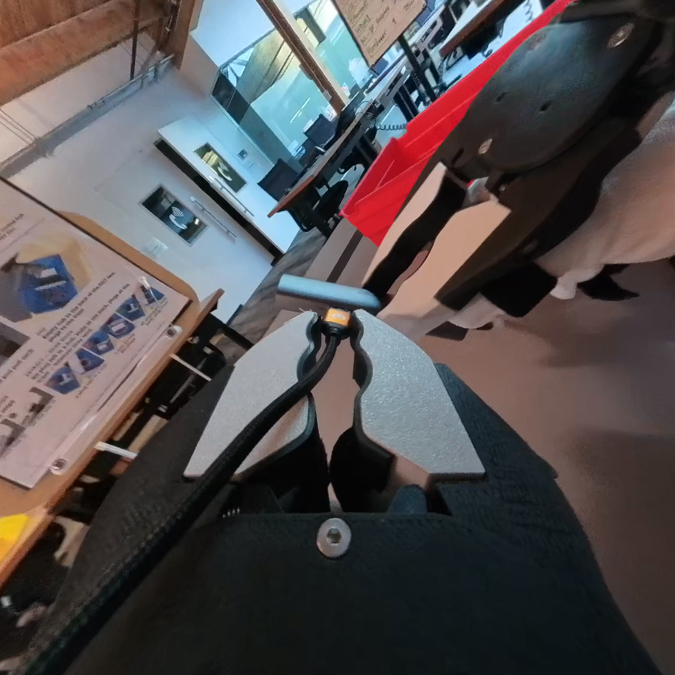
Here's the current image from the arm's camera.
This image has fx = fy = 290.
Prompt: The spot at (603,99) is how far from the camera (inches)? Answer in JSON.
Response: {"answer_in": 3.3}

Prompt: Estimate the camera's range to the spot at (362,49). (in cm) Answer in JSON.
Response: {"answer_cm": 111.3}

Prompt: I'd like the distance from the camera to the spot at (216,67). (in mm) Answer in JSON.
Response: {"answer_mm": 4288}

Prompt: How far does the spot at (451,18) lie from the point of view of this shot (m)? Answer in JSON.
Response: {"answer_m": 4.152}

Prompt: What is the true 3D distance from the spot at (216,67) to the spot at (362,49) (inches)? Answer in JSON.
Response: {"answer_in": 184.4}

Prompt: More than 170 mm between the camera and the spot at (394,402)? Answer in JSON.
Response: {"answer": false}

